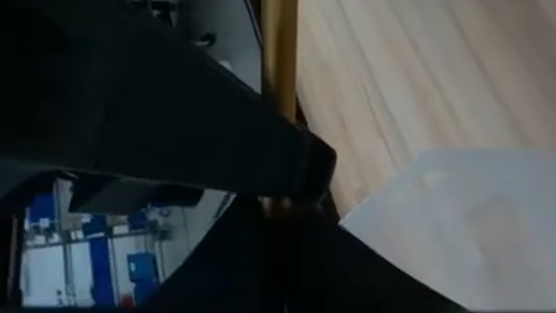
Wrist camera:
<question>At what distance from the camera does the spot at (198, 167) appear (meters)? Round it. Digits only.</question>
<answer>0.09</answer>
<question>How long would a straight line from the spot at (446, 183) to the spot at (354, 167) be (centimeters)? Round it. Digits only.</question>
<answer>11</answer>
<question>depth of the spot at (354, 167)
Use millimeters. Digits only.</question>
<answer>435</answer>
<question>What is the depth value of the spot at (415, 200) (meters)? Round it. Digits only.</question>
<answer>0.36</answer>
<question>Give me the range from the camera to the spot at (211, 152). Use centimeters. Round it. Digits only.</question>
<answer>9</answer>
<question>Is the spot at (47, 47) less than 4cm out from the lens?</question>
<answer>No.</answer>
